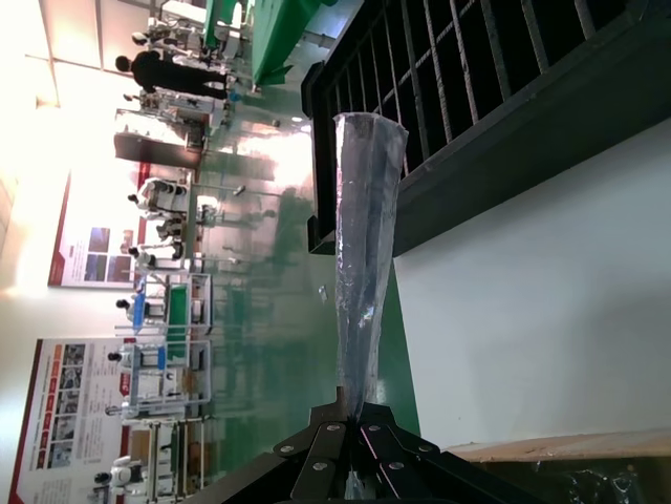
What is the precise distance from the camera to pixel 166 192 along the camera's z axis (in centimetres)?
443.9

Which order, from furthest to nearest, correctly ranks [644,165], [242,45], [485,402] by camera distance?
[242,45], [485,402], [644,165]

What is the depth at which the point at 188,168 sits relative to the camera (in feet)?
23.920

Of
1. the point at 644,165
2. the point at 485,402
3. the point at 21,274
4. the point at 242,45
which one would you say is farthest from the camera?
the point at 21,274

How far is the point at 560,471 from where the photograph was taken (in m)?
0.382

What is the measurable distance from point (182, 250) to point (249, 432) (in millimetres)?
2046

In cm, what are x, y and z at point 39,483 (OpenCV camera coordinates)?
(-398.3, 316.5, 553.1)

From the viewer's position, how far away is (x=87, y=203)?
670.0 centimetres

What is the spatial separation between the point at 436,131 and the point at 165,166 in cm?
754.0

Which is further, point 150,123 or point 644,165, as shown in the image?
point 150,123

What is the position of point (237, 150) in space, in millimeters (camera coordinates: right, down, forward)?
(-1255, -1306, 5419)

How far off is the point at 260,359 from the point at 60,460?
3.959 meters

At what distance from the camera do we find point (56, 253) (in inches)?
249.36

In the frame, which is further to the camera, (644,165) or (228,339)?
(228,339)

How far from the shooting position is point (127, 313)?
240.59 inches

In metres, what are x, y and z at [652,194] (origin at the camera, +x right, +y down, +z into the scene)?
(0.290, -0.050, 0.369)

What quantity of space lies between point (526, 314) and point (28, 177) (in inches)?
310.91

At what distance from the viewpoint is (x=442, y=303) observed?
1.985 feet

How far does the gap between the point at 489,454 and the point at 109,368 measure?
6.969 metres

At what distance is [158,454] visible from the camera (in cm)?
557.9

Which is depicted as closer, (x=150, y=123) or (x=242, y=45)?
(x=242, y=45)

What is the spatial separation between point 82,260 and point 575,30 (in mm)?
7409

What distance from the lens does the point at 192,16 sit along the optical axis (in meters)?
5.568
